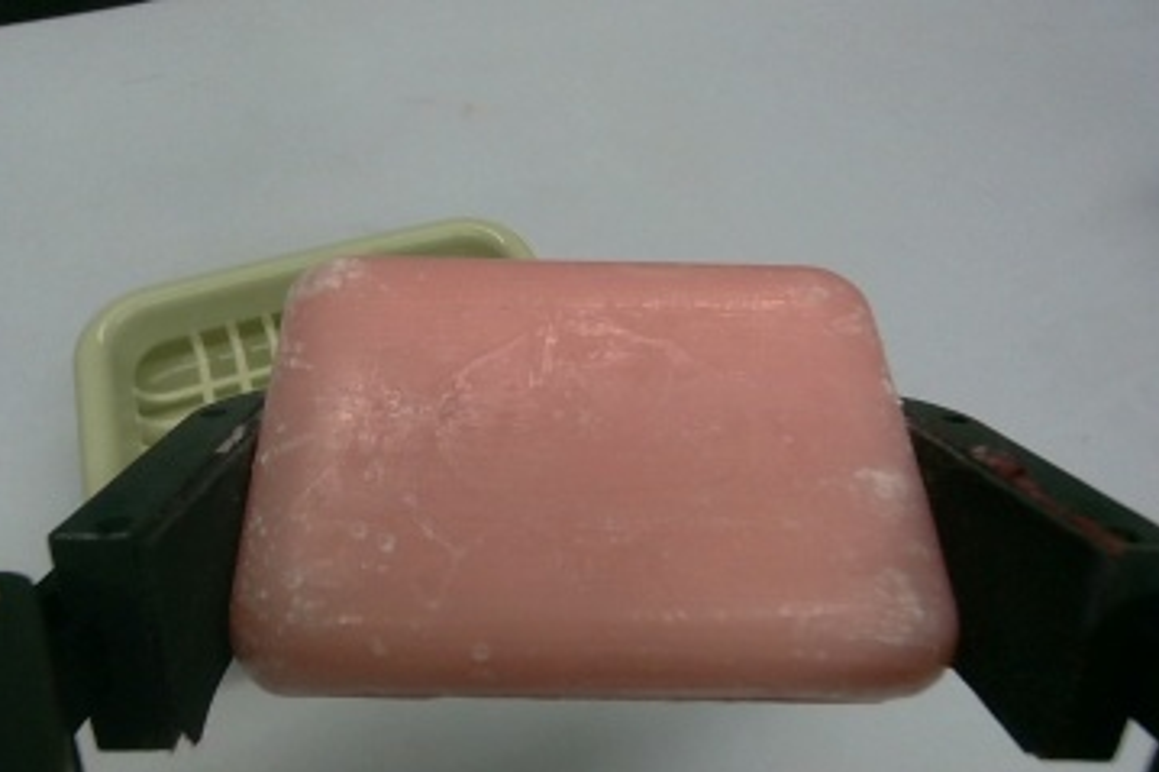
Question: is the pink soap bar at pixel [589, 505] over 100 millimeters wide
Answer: no

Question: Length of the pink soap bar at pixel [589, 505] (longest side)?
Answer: 72 millimeters

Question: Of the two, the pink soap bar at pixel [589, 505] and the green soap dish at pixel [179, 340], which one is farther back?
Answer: the green soap dish

